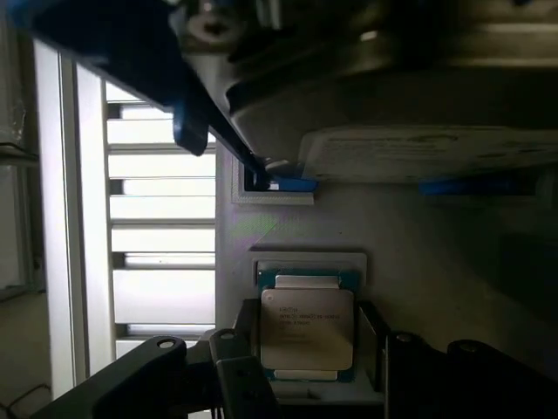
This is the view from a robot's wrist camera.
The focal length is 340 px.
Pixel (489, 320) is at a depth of 7 inches.
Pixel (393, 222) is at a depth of 7 inches.
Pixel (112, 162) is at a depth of 7 inches.
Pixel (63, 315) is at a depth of 7 inches.
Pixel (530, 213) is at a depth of 7 inches.
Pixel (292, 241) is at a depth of 7 inches.
